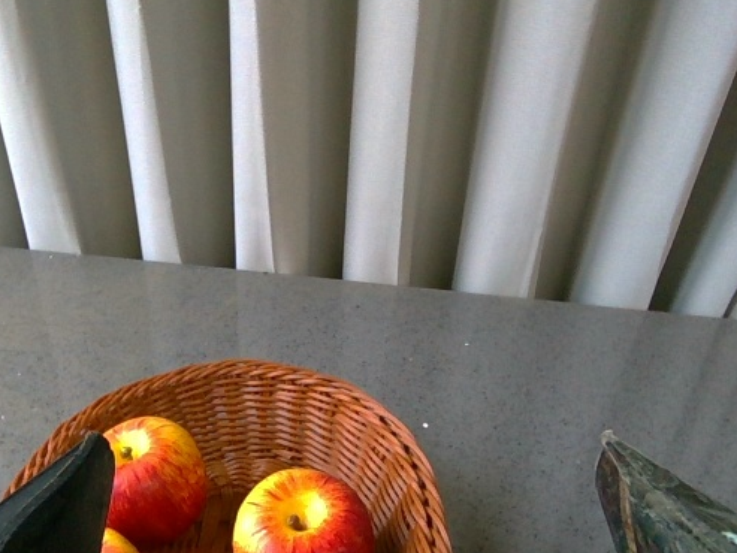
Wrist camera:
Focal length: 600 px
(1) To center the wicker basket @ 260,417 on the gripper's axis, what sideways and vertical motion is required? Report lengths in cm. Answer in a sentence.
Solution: To center the wicker basket @ 260,417 on the tool axis, the gripper moves 3.2 cm to the left and 19.5 cm down.
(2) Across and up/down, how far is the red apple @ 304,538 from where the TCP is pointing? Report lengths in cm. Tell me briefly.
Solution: Roughly 0.4 cm to the left and 15.9 cm down.
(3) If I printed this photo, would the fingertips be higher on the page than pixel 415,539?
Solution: Yes.
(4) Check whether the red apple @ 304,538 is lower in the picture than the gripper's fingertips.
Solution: Yes.
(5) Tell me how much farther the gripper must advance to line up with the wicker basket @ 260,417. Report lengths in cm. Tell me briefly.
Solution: Estimated 25.5 cm.
